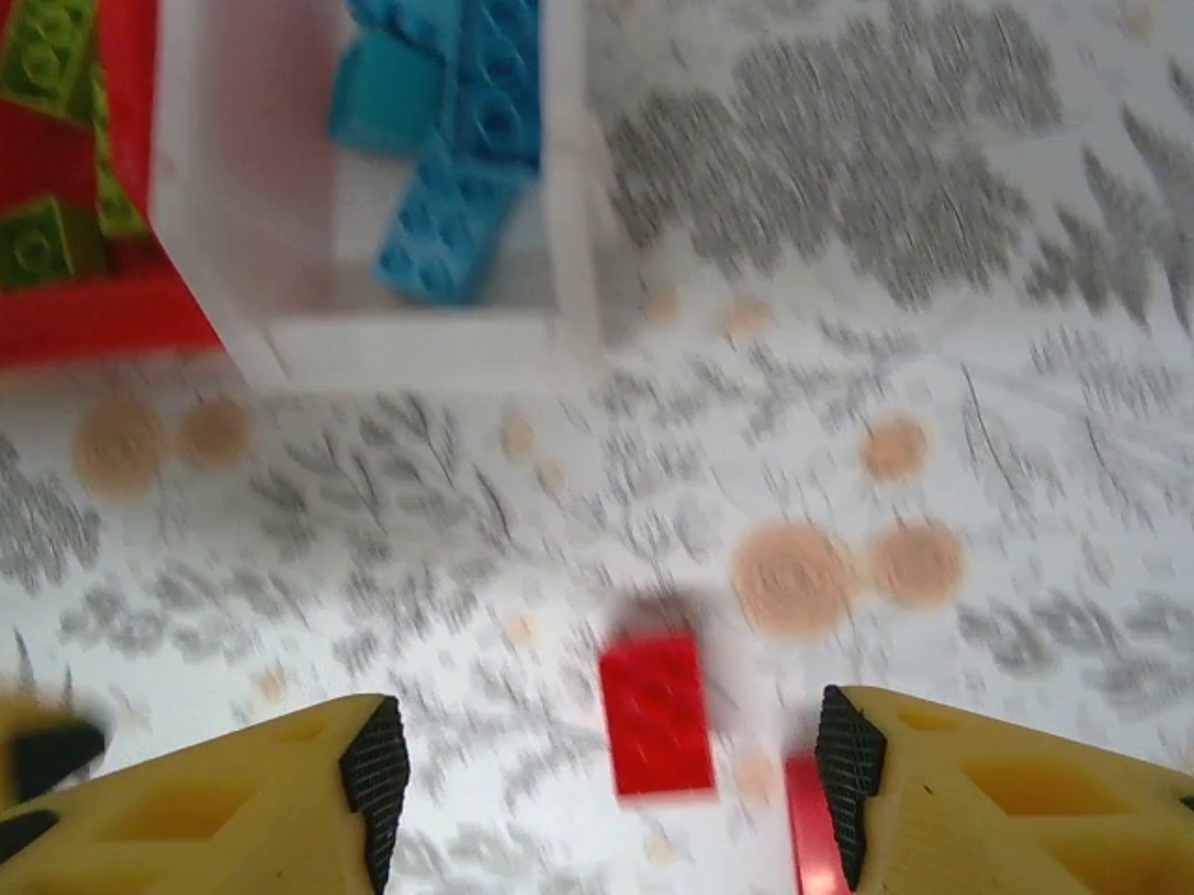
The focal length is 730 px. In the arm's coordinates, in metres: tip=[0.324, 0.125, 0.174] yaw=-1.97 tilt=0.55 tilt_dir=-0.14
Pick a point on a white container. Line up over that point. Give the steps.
White container: at (271, 219)
Where the gripper would land: (679, 591)
Offset right in the picture ≈ -0.128 m
Offset up in the picture ≈ 0.127 m
Picture right, in the arm's axes = (cos(yaw), sin(yaw)) = (cos(-1.97), sin(-1.97)) = (-0.389, -0.921)
Picture up, in the arm's axes = (-sin(yaw), cos(yaw)) = (0.921, -0.389)
Move = offset right × picture right + offset up × picture up = -0.128 × (-0.389, -0.921) + 0.127 × (0.921, -0.389) = (0.167, 0.068) m
New position = tip + move = (0.324, 0.125) + (0.167, 0.068) = (0.491, 0.193) m
Length of the move = √(0.167² + 0.068²) = 0.180 m
Lined up before moving (within 0.02 m)? 0.180 ≥ 0.02, so no
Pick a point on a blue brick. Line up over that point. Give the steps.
Blue brick: at (491, 97)
Where the gripper would land: (679, 591)
Offset right in the picture ≈ -0.049 m
Offset up in the picture ≈ 0.154 m
Picture right, in the arm's axes = (cos(yaw), sin(yaw)) = (cos(-1.97), sin(-1.97)) = (-0.389, -0.921)
Picture up, in the arm's axes = (-sin(yaw), cos(yaw)) = (0.921, -0.389)
Move = offset right × picture right + offset up × picture up = -0.049 × (-0.389, -0.921) + 0.154 × (0.921, -0.389) = (0.161, -0.015) m
New position = tip + move = (0.324, 0.125) + (0.161, -0.015) = (0.485, 0.110) m
Length of the move = √(0.161² + (-0.015)²) = 0.162 m
Lined up before moving (within 0.02 m)? 0.162 ≥ 0.02, so no
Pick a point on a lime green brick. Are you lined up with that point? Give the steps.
Lime green brick: at (51, 241)
Where the gripper would land: (679, 591)
Offset right in the picture ≈ -0.223 m
Offset up in the picture ≈ 0.130 m
Picture right, in the arm's axes = (cos(yaw), sin(yaw)) = (cos(-1.97), sin(-1.97)) = (-0.389, -0.921)
Picture up, in the arm's axes = (-sin(yaw), cos(yaw)) = (0.921, -0.389)
Move = offset right × picture right + offset up × picture up = -0.223 × (-0.389, -0.921) + 0.130 × (0.921, -0.389) = (0.206, 0.155) m
New position = tip + move = (0.324, 0.125) + (0.206, 0.155) = (0.530, 0.280) m
Length of the move = √(0.206² + 0.155²) = 0.258 m
Lined up (within 0.02 m)? 0.258 ≥ 0.02, so no
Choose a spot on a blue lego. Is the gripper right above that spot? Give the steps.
Blue lego: at (444, 232)
Where the gripper would land: (679, 591)
Offset right in the picture ≈ -0.074 m
Offset up in the picture ≈ 0.123 m
Picture right, in the arm's axes = (cos(yaw), sin(yaw)) = (cos(-1.97), sin(-1.97)) = (-0.389, -0.921)
Picture up, in the arm's axes = (-sin(yaw), cos(yaw)) = (0.921, -0.389)
Move = offset right × picture right + offset up × picture up = -0.074 × (-0.389, -0.921) + 0.123 × (0.921, -0.389) = (0.142, 0.020) m
New position = tip + move = (0.324, 0.125) + (0.142, 0.020) = (0.466, 0.145) m
Length of the move = √(0.142² + 0.020²) = 0.143 m
Lined up (within 0.02 m)? 0.143 ≥ 0.02, so no
